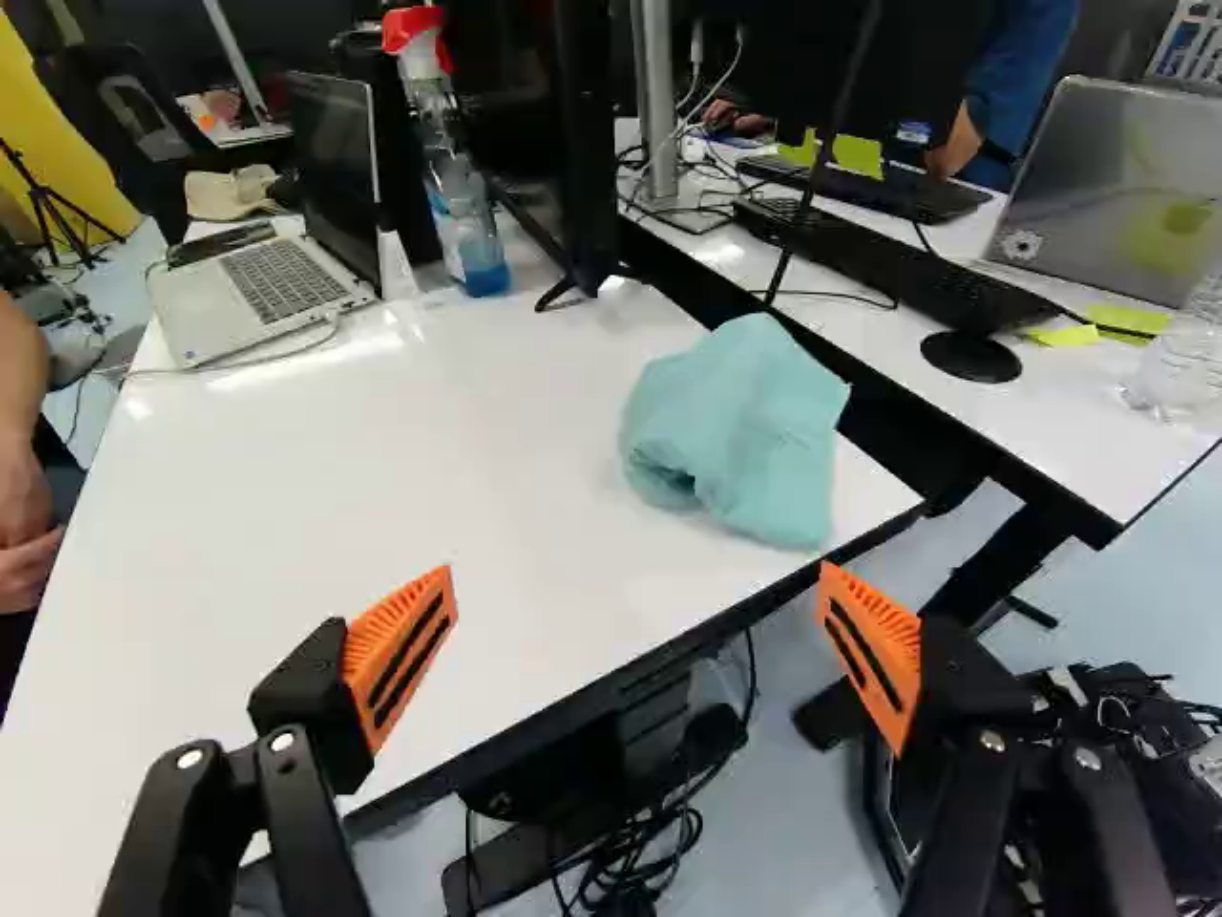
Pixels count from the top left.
<question>If only the right half of the picture were kept, would the monitor stand near (974, 358) be cropped out? Answer in JSON.</question>
<answer>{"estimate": "no"}</answer>
<question>If a hook dragged the laptop horizontally until it reached the nearer side edge of the picture, would it move left or right? Answer in JSON.</question>
<answer>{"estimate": "left"}</answer>
<question>With pixel x increasing to the right, is the image centre's x minus the laptop's x-coordinate positive or negative? Answer in JSON.</question>
<answer>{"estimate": "positive"}</answer>
<question>Suppose the picture is shown in a mirror. Does the monitor stand near (974, 358) then appear on the right? Answer in JSON.</question>
<answer>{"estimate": "no"}</answer>
